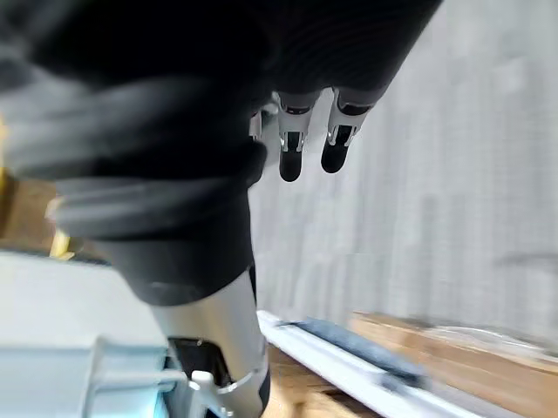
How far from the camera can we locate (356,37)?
0.057 meters

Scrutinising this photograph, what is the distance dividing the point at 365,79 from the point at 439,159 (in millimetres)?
795

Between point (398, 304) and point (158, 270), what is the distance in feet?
2.629

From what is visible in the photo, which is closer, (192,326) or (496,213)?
(192,326)

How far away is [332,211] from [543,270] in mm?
651

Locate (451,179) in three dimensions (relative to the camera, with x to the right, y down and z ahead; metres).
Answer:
(0.466, -0.103, 0.687)

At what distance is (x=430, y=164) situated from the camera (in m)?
0.746

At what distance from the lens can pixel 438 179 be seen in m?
0.718

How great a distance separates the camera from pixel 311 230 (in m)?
1.171

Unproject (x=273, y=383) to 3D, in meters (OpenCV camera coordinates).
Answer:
(0.001, 0.202, 0.325)

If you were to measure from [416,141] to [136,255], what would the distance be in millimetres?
906

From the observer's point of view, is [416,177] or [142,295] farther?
[416,177]

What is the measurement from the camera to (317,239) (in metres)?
1.117

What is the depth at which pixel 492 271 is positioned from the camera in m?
0.563

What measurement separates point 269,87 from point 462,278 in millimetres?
723

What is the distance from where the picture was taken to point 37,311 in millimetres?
1867

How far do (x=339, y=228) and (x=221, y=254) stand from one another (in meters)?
0.974

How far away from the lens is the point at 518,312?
506mm

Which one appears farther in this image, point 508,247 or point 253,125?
point 508,247

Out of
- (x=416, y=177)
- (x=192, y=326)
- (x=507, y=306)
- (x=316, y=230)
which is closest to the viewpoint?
(x=192, y=326)

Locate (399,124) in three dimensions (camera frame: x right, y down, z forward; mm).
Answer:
(417, -312, 862)

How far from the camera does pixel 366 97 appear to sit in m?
0.100

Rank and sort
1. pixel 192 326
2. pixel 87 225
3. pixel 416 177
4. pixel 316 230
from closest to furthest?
pixel 87 225 < pixel 192 326 < pixel 416 177 < pixel 316 230
